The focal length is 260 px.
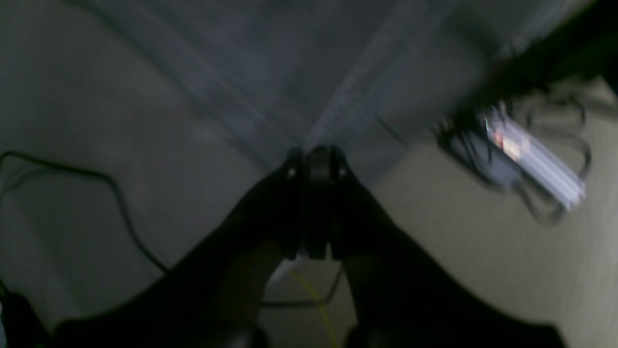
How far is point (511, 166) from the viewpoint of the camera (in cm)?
70.4

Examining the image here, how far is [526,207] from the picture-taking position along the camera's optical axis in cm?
75.0

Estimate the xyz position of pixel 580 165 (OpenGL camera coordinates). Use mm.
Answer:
(722, 31, -700)

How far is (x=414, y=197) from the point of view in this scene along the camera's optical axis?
32.88 inches

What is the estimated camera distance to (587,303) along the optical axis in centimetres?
73.2

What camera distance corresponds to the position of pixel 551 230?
0.739 m

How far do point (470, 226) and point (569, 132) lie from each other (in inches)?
14.12

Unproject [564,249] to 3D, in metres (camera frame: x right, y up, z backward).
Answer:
(0.712, -0.206, -0.735)

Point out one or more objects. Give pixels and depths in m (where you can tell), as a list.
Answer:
- cloth (299, 68)
- power strip (526, 154): 0.692 m

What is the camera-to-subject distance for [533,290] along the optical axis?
2.524 feet

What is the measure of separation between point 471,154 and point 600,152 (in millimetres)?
318

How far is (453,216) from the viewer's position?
0.810 m

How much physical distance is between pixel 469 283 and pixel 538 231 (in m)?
0.248

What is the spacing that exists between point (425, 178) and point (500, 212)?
0.233 m

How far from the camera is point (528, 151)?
69.1 cm
